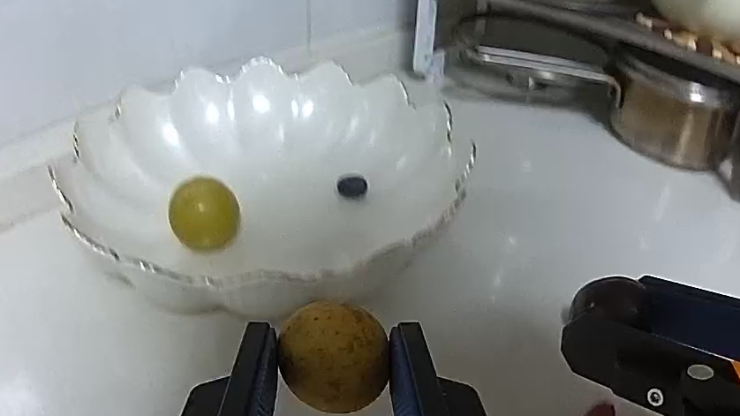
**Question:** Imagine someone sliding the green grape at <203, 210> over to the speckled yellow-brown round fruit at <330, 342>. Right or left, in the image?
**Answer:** Right

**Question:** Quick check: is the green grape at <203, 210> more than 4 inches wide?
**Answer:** No

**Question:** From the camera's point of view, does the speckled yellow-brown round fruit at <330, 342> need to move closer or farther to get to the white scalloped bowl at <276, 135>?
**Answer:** Farther

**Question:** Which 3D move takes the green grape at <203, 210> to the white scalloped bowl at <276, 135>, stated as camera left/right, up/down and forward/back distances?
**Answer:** 1.3 inches to the right / 2.5 inches up / 5.1 inches forward

